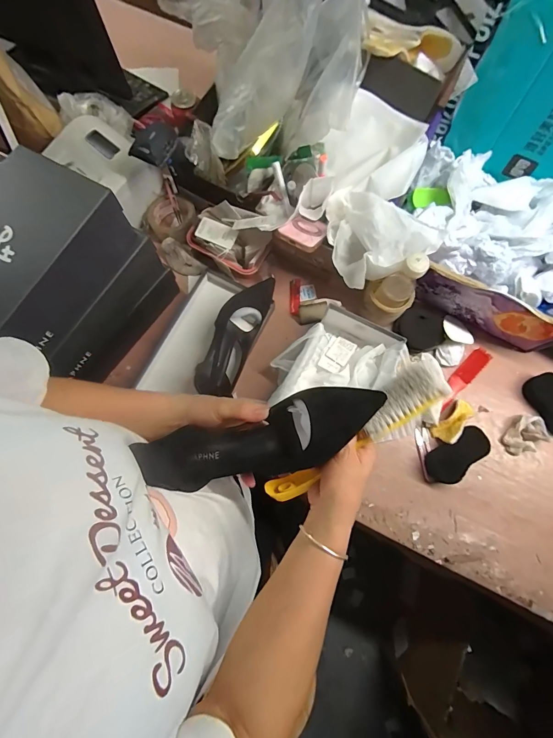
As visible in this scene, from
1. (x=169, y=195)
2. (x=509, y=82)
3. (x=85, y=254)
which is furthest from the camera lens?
(x=169, y=195)

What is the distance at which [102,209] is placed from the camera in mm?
470

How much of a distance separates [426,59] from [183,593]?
0.878 m

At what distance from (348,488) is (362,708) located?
1.272m

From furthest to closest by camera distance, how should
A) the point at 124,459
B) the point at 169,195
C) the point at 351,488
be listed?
the point at 169,195 → the point at 351,488 → the point at 124,459

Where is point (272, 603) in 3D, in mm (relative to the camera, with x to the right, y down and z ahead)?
(-4, 235, 341)

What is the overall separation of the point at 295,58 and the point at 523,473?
2.791 ft

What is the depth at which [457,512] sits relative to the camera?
63.3 centimetres

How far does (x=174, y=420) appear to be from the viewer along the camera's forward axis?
0.402m

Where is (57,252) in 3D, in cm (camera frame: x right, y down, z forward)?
(-28.3, -15.0, 43.8)

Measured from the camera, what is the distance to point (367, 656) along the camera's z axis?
113.7 centimetres

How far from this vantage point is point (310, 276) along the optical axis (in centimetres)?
72.8

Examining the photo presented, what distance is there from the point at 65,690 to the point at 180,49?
1228 mm

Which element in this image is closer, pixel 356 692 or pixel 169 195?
pixel 169 195

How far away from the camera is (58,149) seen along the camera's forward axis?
2.103ft

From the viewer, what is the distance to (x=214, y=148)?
24.55 inches

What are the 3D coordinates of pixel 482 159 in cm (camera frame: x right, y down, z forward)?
(38.1, -38.9, 63.0)

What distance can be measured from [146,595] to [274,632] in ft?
0.510

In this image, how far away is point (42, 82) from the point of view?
0.782 metres

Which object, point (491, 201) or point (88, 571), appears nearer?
point (88, 571)

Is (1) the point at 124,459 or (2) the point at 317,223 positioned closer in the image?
(1) the point at 124,459

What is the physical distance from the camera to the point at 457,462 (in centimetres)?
62.6

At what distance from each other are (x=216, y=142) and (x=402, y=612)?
4.575 feet
